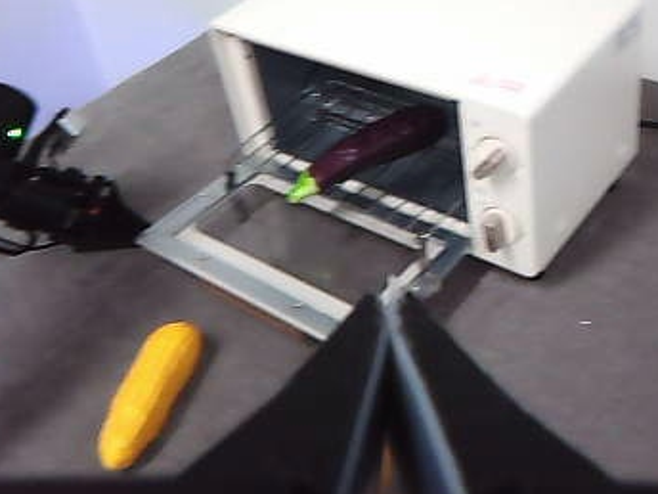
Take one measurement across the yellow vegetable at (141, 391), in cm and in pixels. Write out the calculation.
True span ≈ 5.1 cm
Edges: (120, 379), (175, 411)
Span in the image = √((175 − 120)² + (411 − 379)²) = 64 px
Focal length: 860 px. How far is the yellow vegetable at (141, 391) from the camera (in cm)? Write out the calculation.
Depth = focal length × true span ÷ span in the image = 860 × 5.1 ÷ 64 = 68.5 cm
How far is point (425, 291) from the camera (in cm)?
76.7
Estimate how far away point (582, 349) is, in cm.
71.8
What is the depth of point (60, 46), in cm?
173.8
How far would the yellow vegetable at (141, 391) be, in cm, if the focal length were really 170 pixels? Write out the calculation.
Depth = focal length × true span ÷ span in the image = 170 × 5.1 ÷ 64 = 13.5 cm
